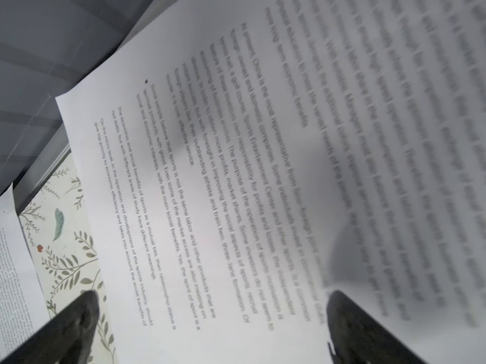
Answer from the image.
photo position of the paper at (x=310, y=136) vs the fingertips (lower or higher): higher
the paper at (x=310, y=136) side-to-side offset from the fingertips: 4.6 cm to the right
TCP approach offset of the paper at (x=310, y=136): 3.9 cm
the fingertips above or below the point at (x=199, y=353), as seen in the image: above
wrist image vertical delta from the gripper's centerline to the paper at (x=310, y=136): 5.4 cm up
